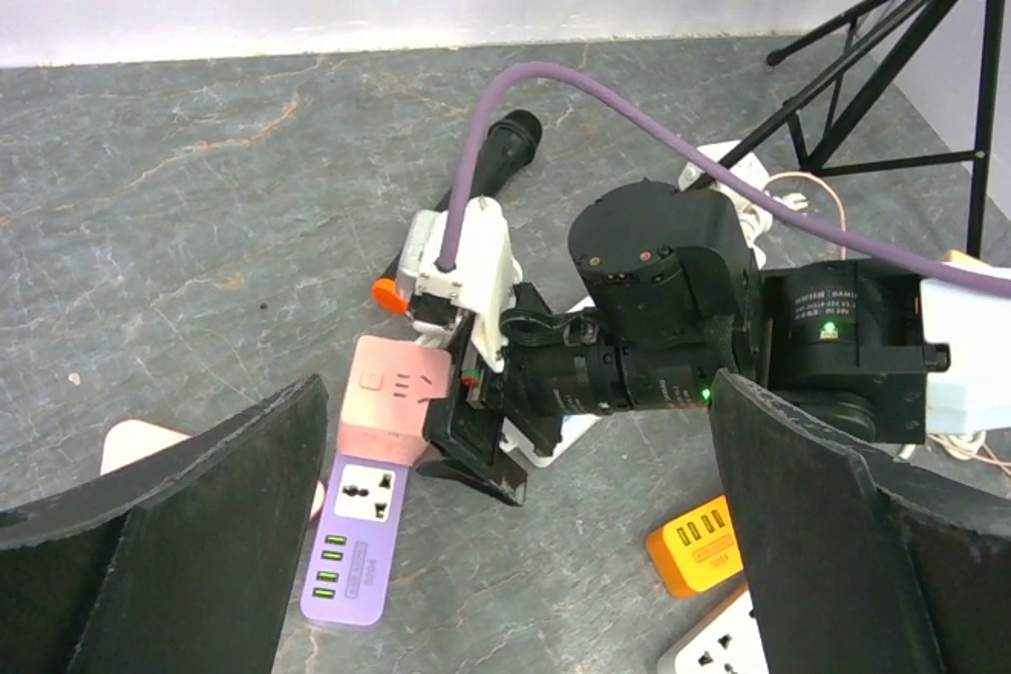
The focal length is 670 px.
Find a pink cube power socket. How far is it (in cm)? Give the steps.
Location: (397, 379)
Endpoints: (379, 460), (408, 342)
Apparent size = sqrt((408 - 379)**2 + (460 - 342)**2) = 122 px
Real size ~ 7.7 cm
Depth = focal length * real size / apparent size = 670 * 7.7 / 122 = 42.3 cm
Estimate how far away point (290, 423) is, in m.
0.124
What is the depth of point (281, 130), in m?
0.612
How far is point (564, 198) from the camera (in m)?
0.642
